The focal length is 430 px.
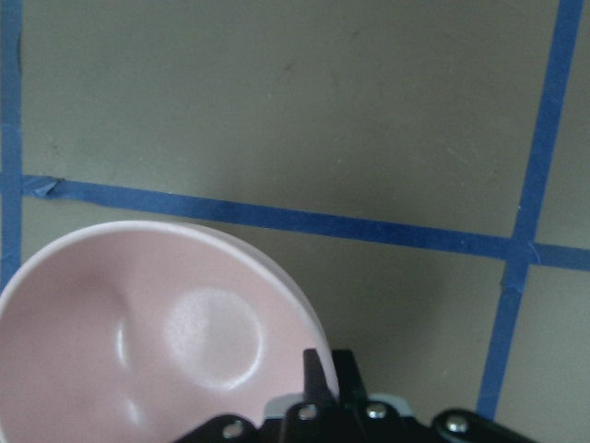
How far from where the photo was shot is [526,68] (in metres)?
0.178

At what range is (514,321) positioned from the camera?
0.643 feet

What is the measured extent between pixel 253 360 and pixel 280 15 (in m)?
0.146

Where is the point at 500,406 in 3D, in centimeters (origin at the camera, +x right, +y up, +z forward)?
(9.7, -8.7, 20.3)

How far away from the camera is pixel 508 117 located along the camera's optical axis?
0.595 ft

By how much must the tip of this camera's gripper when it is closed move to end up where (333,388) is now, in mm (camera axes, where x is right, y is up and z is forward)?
(-1, 8, -30)

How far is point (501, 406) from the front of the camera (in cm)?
20.3

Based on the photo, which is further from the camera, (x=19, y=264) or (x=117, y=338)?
(x=19, y=264)

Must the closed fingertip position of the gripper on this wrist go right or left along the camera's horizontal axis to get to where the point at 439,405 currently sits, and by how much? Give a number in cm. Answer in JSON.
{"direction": "right", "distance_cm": 5.6}

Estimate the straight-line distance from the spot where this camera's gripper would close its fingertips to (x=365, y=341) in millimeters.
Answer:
45

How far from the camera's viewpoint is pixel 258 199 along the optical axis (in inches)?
7.58

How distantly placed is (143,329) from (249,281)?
0.170ft

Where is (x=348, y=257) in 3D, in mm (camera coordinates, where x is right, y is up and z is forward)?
(24, -15, 195)

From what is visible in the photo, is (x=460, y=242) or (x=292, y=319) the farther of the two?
(x=460, y=242)

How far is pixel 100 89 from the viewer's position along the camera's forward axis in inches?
7.40

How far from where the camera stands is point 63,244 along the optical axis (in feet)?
0.449

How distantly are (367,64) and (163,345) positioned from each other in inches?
5.83

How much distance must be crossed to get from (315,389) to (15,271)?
163 mm

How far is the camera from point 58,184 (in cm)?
19.6

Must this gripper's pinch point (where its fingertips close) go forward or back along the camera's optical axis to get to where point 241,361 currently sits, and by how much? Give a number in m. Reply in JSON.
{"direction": "forward", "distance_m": 0.023}

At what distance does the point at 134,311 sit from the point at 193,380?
0.039 metres

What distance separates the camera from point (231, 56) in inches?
7.20

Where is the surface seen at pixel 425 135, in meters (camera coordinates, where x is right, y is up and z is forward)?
(0.056, 0.038, 0.184)

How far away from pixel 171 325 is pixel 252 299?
1.51 inches
